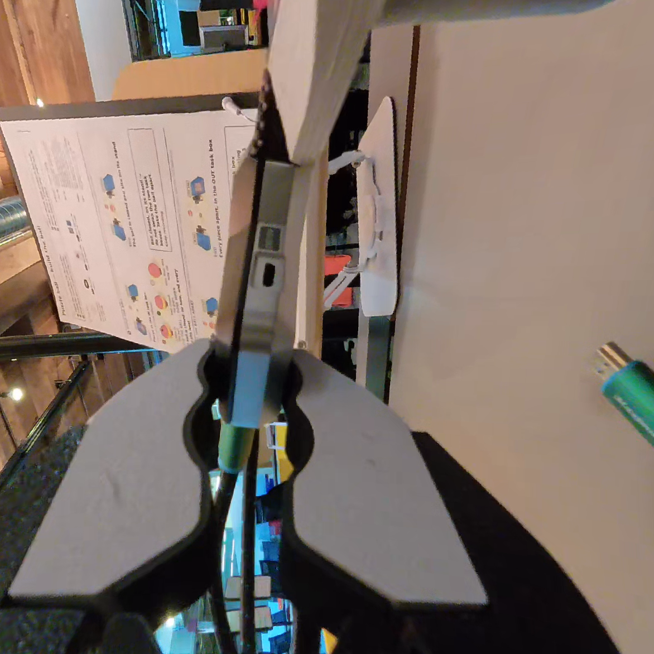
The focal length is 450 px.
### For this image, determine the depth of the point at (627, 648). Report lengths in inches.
8

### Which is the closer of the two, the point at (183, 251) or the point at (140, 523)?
point at (140, 523)

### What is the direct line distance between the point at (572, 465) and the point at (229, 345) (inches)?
8

